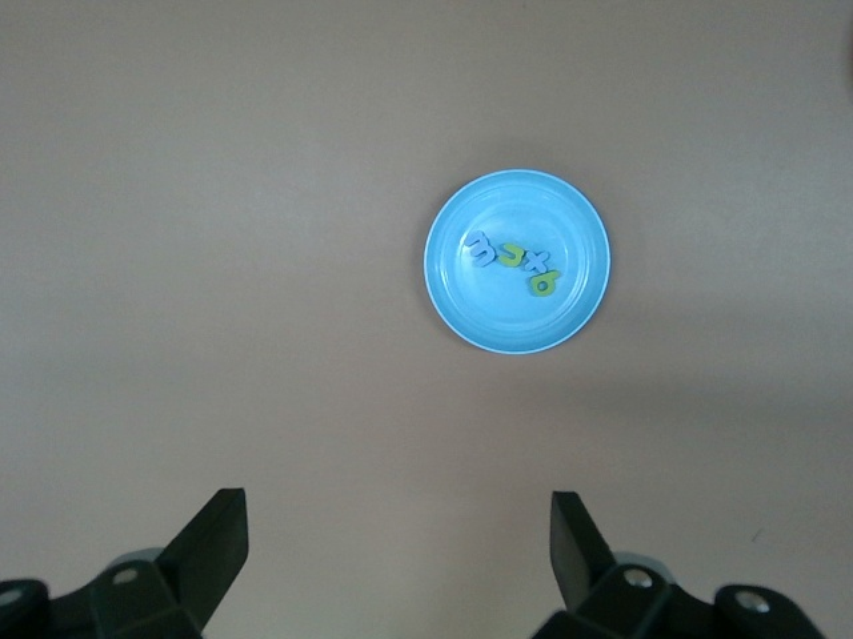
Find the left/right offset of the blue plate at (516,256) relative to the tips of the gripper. 104mm right
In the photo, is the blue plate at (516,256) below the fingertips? no
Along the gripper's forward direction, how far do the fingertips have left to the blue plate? about 419mm
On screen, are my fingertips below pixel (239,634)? no
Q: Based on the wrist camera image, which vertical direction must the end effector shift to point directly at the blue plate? up
